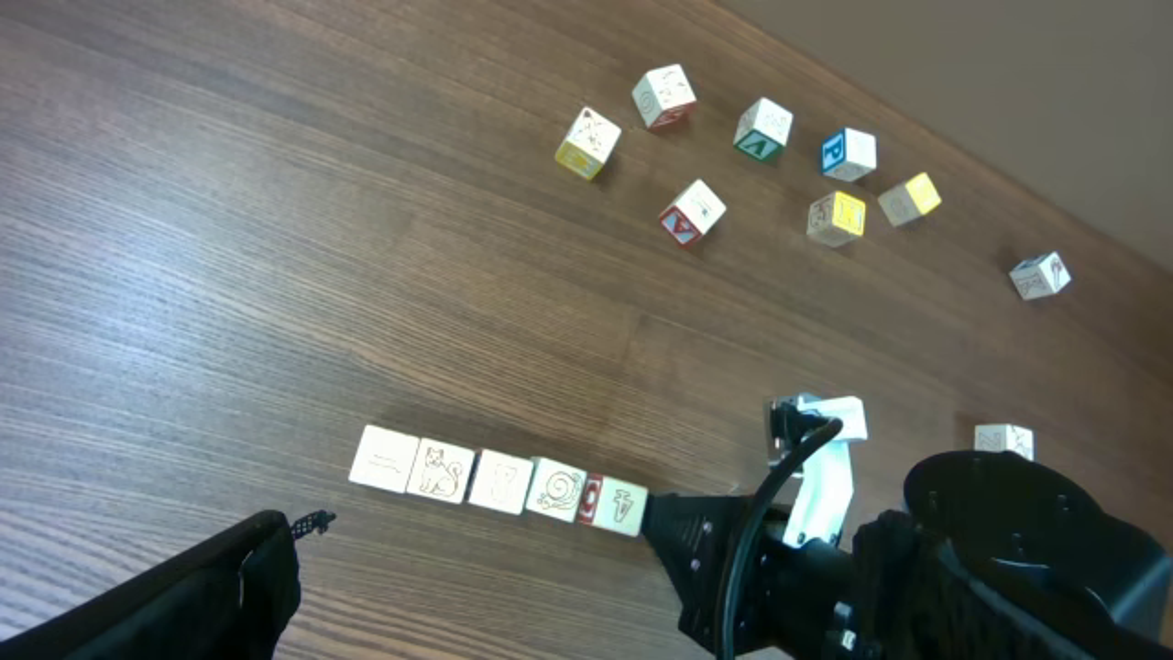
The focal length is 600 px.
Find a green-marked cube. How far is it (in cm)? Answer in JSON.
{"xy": [763, 127], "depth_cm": 44.3}
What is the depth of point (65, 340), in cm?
29.9
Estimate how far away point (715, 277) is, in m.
0.439
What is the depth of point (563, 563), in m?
0.363
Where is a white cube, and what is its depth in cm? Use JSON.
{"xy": [1040, 275], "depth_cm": 52.7}
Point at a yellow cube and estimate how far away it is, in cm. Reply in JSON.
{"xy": [836, 211], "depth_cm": 45.2}
